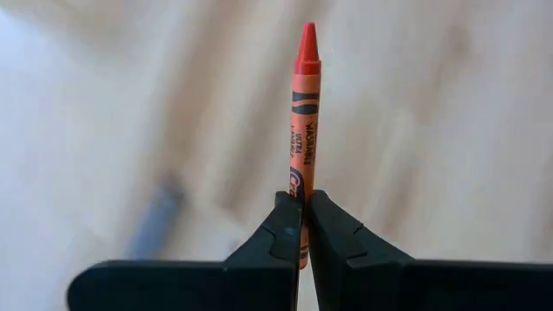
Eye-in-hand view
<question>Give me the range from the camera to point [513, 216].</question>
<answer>The depth is 18.7 cm.</answer>
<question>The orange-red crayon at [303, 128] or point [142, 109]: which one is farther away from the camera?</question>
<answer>Point [142, 109] is further away.</answer>
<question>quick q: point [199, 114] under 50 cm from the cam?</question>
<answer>Yes.</answer>
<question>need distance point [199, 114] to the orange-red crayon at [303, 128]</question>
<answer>About 13.3 cm, straight-line.</answer>
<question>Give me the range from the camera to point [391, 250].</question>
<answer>I'd say 6.3 cm.</answer>
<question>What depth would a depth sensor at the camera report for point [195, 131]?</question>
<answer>Maybe 20.2 cm.</answer>
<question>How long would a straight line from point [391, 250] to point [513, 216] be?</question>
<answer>Around 18.3 cm.</answer>
